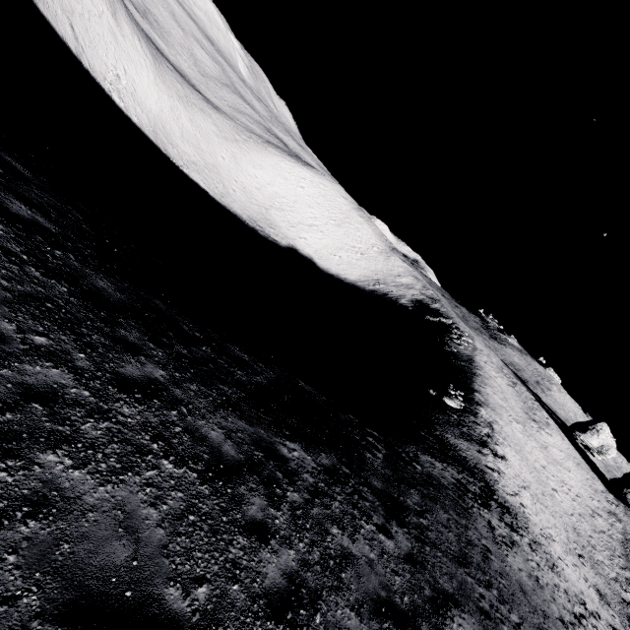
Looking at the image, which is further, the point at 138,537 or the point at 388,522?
the point at 388,522

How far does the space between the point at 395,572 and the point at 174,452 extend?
6.51 meters

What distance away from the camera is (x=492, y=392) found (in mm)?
47562

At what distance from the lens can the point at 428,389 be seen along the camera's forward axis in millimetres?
32875

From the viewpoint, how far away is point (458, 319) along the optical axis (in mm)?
68688

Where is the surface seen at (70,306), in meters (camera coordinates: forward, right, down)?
(5.60, -4.35, -0.15)

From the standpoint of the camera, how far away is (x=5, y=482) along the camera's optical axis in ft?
10.5

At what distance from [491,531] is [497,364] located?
5475cm

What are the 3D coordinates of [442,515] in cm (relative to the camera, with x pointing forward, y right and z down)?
(1312, 531, 835)

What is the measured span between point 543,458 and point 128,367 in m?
57.8

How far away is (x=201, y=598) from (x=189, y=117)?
261 ft

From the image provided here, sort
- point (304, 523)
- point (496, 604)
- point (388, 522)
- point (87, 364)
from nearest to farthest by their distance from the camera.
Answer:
point (87, 364), point (304, 523), point (388, 522), point (496, 604)

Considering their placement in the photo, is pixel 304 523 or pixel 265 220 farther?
pixel 265 220

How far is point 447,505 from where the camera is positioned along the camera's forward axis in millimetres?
14453

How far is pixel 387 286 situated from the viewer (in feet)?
236

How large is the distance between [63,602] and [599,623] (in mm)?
32242

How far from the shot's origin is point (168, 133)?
58.3 meters

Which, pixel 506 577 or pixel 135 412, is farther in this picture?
pixel 506 577

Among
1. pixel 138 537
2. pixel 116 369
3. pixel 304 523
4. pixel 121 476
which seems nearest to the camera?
pixel 138 537

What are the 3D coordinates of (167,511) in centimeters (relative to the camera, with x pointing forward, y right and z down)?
(434, -203, 271)

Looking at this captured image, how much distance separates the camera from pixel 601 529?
140 ft

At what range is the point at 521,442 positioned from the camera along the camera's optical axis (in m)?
42.3

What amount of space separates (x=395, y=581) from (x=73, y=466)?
7.61 m
